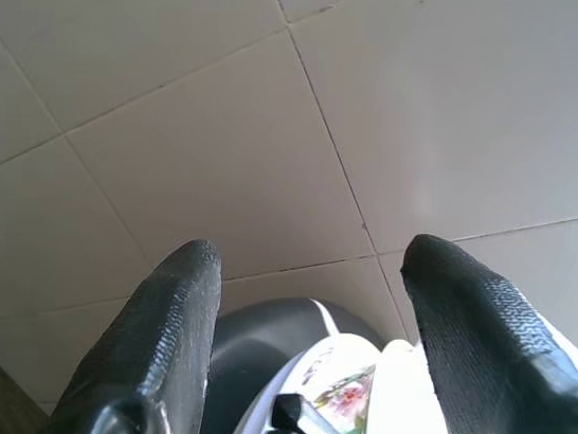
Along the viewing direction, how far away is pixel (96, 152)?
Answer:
42.0 centimeters.
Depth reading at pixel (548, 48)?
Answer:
27.4 centimeters.
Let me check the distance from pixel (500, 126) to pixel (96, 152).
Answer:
35.7 centimeters.
